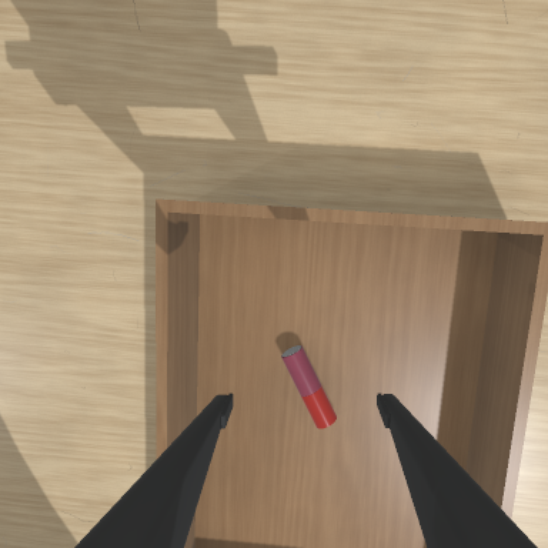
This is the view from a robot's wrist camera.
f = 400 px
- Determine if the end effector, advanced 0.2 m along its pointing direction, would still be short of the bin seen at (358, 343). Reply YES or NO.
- NO
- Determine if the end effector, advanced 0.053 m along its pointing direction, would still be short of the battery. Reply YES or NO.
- YES
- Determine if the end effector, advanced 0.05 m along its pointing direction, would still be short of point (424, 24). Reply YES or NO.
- YES
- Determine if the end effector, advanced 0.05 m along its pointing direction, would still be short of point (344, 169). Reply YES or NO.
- YES
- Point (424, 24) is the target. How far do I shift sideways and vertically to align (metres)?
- 0.065 m right, 0.166 m up
